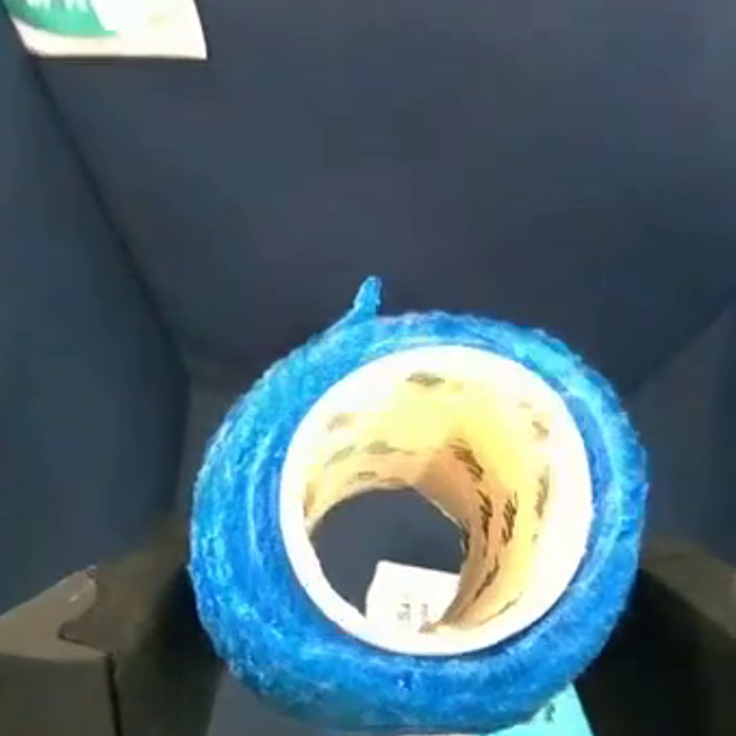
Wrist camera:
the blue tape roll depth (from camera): 6.2 cm
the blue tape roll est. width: 4.3 cm
